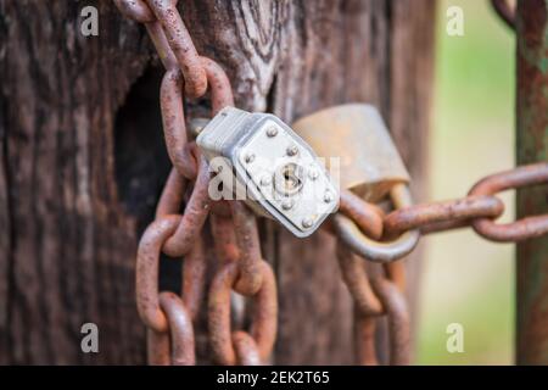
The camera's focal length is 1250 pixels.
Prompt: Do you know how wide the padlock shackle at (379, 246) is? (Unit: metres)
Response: 0.029 m

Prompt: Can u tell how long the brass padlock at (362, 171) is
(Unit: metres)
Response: 0.068 m

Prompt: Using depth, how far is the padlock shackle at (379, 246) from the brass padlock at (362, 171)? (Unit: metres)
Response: 0.035 m

